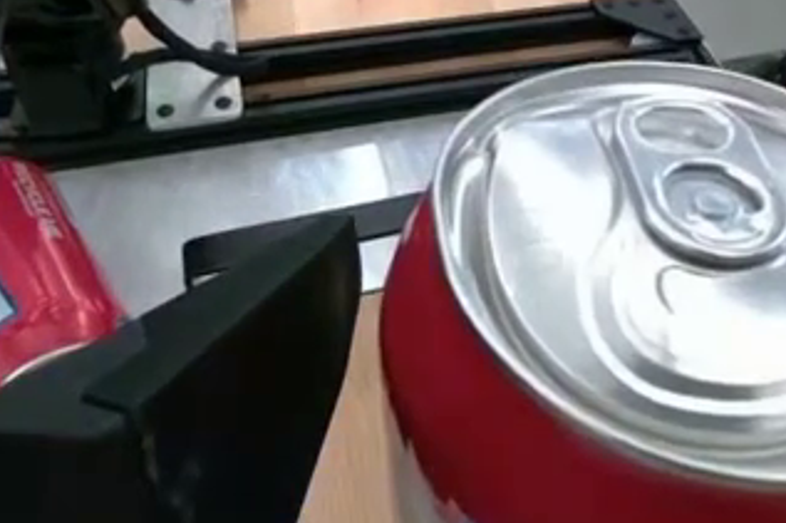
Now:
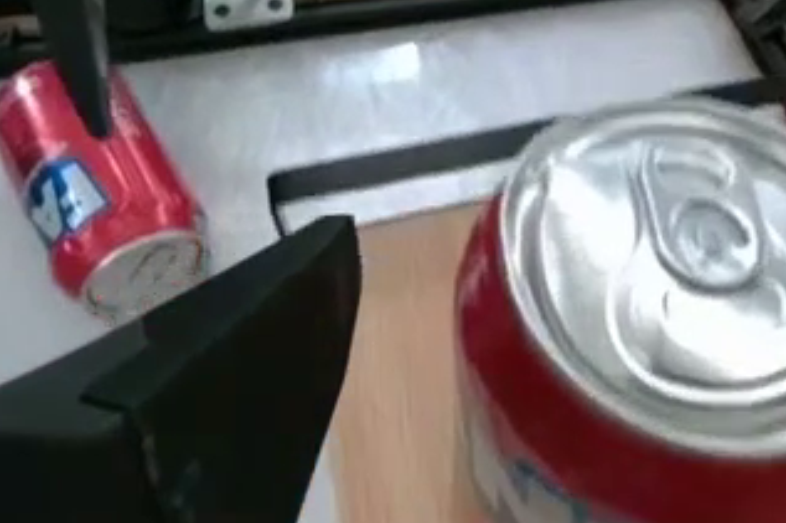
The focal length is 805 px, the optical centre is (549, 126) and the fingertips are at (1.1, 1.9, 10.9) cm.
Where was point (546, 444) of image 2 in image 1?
[504, 501]
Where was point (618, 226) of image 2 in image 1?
[590, 202]
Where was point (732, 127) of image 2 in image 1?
[726, 93]
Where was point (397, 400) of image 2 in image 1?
out of view
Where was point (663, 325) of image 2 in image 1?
[659, 315]
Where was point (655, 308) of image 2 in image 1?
[645, 294]
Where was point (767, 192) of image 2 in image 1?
[776, 157]
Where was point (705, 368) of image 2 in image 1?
[723, 368]
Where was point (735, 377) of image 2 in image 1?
[765, 379]
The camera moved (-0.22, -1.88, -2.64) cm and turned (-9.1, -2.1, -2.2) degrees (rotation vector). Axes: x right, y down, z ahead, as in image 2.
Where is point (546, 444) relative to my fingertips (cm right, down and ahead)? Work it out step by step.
In image 1: (504, 501)
Lens distortion: small
Without the rotation = (504, 501) rotated by (9.1, 2.1, 2.2) degrees = (524, 353)
Shift in y = 353 − 444 = -91 px
Pixels from centre = 353 − 126 = 227 px
Depth = (focal length × move down − pixels from centre × move ahead) ÷ shift = (805 × (-1.88) − 227 × (-2.64)) ÷ (-91) = (-1513.4 − (-599.28)) ÷ (-91) = -914.12 ÷ (-91) = 10.0 cm
Right of the camera = (x − centre x) × depth ÷ focal length = (546 − 549) × 10.0 ÷ 805 = 0.0 cm
Down from the camera = (y − centre y) × depth ÷ focal length = (444 − 126) × 10.0 ÷ 805 = 4.0 cm
Offset = (right, down, depth) − fingertips = (0.0, 4.0, 10.0) − (1.1, 1.9, 10.9) = (-1.1, 2.1, -0.9) cm
Between the fingers? maybe
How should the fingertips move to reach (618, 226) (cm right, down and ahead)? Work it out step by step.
In image 1: (590, 202)
Lens distortion: small
Without the rotation = (590, 202) rotated by (9.1, 2.1, 2.2) degrees = (619, 76)
Shift in y = 76 − 226 = -150 px
Pixels from centre = 76 − 126 = -50 px
Depth = (focal length × move down − pixels from centre × move ahead) ÷ shift = (805 × (-1.88) − (-50) × (-2.64)) ÷ (-150) = (-1513.4 − 132) ÷ (-150) = -1645.4 ÷ (-150) = 11.0 cm
Right of the camera = (x − centre x) × depth ÷ focal length = (618 − 549) × 11.0 ÷ 805 = 0.9 cm
Down from the camera = (y − centre y) × depth ÷ focal length = (226 − 126) × 11.0 ÷ 805 = 1.4 cm
Offset = (right, down, depth) − fingertips = (0.9, 1.4, 11.0) − (1.1, 1.9, 10.9) = (-0.2, -0.5, 0.1) cm
Between the fingers? yes
